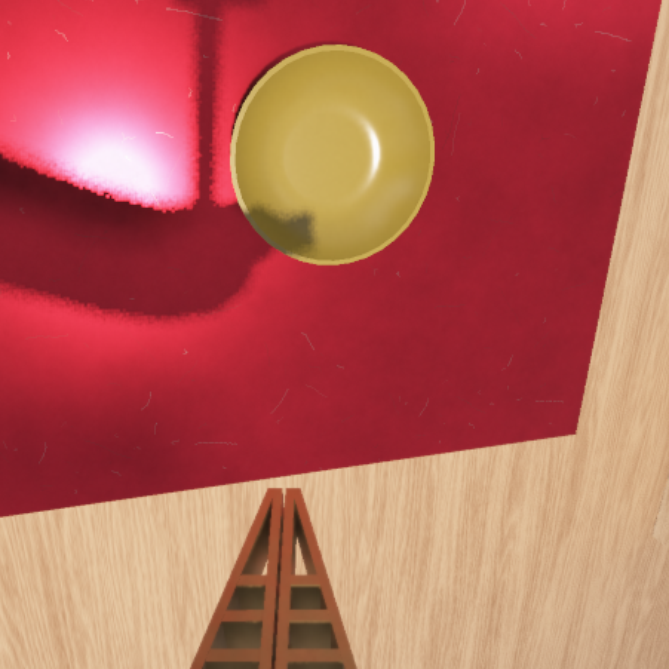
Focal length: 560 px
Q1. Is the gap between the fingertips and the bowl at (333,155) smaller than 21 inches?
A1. yes

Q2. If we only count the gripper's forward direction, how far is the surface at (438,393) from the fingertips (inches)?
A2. 10.5 inches

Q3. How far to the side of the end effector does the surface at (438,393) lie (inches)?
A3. right: 4.4 inches

